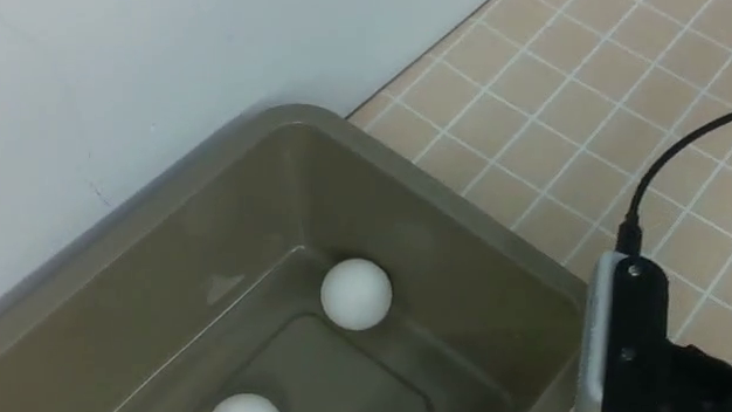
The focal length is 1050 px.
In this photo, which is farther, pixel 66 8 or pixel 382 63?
pixel 382 63

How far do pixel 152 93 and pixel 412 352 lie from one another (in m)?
0.204

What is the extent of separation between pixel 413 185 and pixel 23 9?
21.3cm

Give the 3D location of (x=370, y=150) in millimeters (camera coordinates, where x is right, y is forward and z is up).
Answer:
(2, 562, 30)

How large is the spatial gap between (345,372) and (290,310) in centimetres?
5.1

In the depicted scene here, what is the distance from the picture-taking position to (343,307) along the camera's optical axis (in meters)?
0.569

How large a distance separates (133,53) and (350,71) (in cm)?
19.9

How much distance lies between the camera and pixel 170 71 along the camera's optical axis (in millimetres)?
512

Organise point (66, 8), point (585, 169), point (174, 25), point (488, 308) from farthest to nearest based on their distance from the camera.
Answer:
point (585, 169) > point (488, 308) > point (174, 25) > point (66, 8)

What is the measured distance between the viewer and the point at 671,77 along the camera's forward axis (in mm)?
739

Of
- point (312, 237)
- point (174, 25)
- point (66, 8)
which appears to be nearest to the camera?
point (66, 8)

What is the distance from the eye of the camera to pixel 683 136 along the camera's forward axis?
0.705m

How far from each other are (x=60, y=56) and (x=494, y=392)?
289 millimetres

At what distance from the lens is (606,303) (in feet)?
1.410

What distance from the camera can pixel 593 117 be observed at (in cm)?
71.3

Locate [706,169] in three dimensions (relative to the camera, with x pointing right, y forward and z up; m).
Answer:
(0.225, 0.689, 0.024)

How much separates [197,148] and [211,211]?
41 mm

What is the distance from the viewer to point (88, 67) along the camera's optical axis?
465mm

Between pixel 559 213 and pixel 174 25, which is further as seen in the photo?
pixel 559 213

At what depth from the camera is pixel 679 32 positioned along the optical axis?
2.519 ft

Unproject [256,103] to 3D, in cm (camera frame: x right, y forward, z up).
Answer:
(-6.1, 59.3, 5.7)

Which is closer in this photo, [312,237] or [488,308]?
[488,308]

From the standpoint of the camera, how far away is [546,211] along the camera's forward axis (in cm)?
66.3
